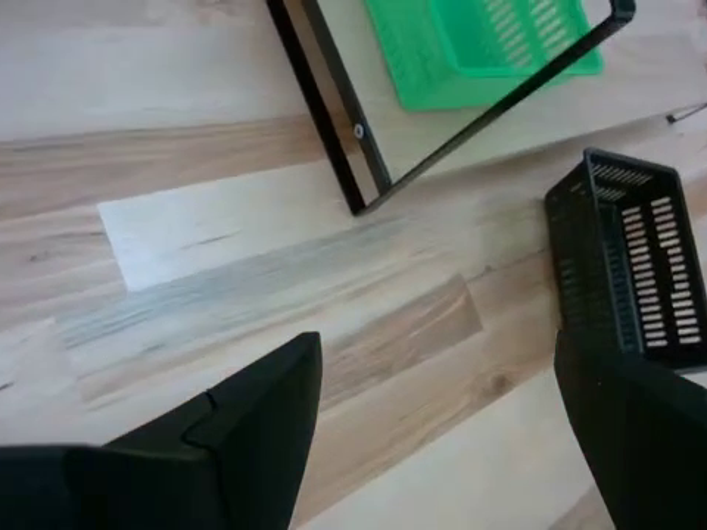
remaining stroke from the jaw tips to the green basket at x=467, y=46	22.5 cm
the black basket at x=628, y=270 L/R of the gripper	right
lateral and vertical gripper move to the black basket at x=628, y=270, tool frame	right by 18.7 cm; down by 8.2 cm
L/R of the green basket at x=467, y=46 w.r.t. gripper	right
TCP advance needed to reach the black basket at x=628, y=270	28.4 cm
